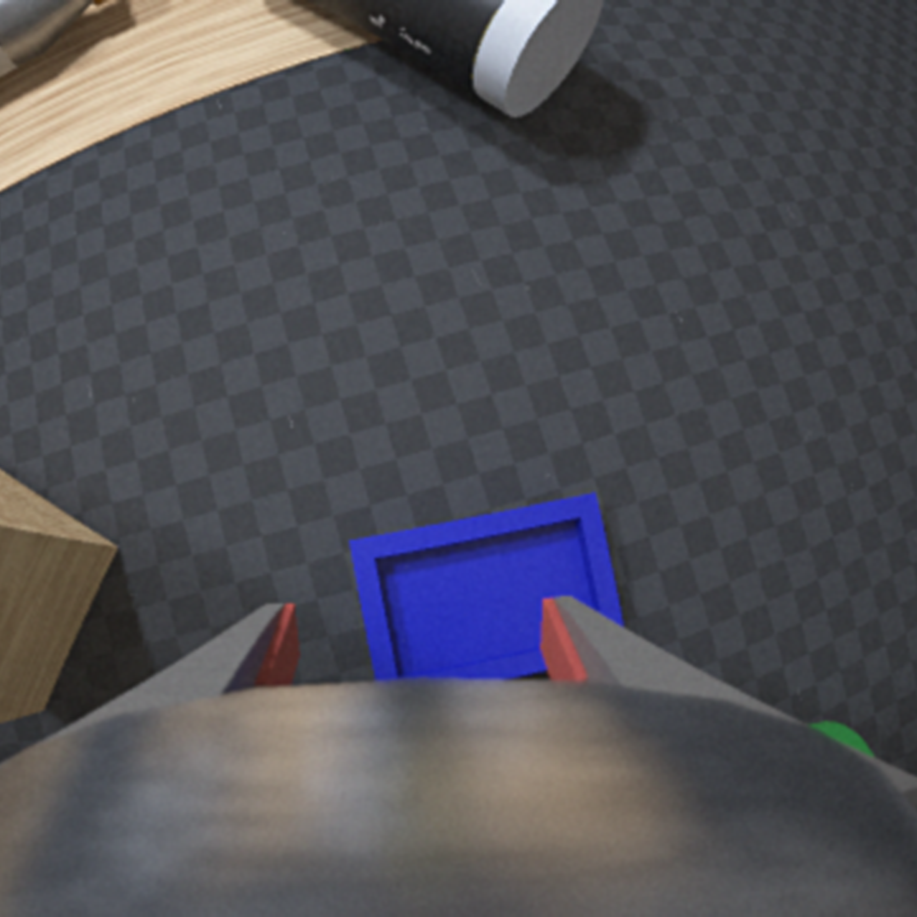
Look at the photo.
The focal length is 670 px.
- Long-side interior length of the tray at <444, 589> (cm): 7
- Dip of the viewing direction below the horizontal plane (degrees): 78
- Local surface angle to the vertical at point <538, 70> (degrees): 0
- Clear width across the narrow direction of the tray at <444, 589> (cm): 4
